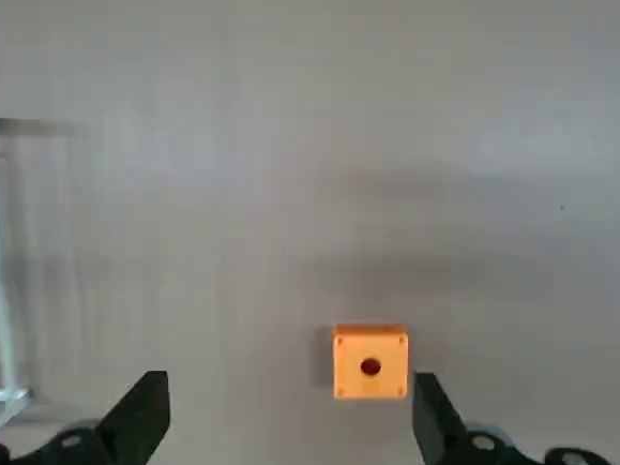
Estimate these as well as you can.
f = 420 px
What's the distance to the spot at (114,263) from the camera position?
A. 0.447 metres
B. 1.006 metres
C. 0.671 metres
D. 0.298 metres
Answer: A
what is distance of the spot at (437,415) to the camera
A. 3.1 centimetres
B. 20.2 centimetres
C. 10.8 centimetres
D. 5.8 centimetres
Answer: C
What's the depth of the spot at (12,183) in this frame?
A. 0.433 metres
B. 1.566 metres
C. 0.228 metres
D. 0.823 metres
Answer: A
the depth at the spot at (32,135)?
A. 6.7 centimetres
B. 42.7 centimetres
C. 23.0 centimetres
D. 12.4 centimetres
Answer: B
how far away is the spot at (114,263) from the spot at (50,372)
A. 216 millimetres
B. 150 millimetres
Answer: B
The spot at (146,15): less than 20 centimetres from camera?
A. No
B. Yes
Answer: A
